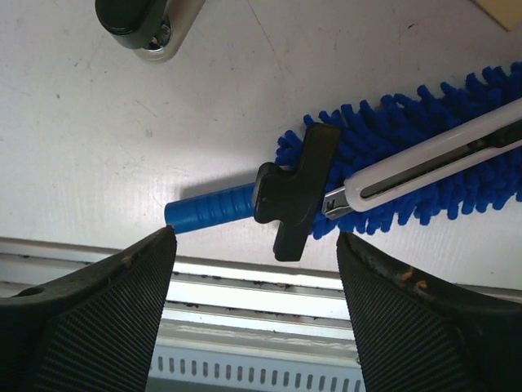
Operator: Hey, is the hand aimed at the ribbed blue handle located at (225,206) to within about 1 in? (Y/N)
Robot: N
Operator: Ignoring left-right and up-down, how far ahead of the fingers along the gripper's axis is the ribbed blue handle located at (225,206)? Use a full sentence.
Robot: The along-axis distance from the fingertips to the ribbed blue handle located at (225,206) works out to 61 mm.
